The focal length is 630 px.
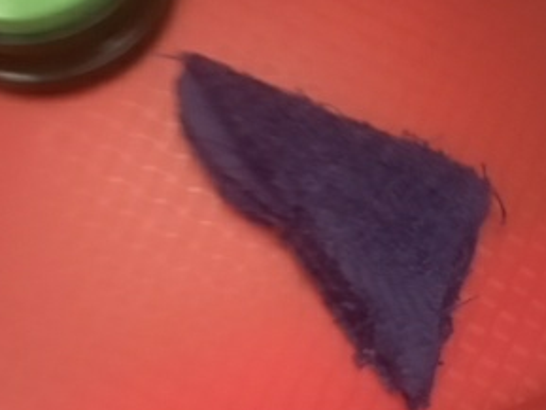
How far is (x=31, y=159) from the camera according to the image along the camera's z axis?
8.21 inches

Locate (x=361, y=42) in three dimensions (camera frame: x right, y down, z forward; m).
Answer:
(0.030, -0.056, 0.223)

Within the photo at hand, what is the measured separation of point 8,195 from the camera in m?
0.20

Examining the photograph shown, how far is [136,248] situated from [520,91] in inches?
5.58

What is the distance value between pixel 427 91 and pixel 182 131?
3.33 inches

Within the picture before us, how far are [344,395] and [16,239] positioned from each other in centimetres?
11.8

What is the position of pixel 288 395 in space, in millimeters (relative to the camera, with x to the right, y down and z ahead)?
(5, 60, 193)

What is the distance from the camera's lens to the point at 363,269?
18.7 cm

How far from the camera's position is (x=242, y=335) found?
19.7cm

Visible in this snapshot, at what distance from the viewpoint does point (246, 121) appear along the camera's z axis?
7.55 inches

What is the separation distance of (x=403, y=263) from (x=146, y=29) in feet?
0.37

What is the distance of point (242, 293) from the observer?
20.0 centimetres

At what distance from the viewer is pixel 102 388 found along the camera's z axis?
7.52 inches

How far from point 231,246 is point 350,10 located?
0.09 meters

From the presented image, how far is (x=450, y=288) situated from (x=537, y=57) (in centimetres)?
9.1

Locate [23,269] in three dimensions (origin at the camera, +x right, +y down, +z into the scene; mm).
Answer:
(-81, 20, 199)

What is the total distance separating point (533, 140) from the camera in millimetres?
217

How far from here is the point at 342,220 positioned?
189 mm
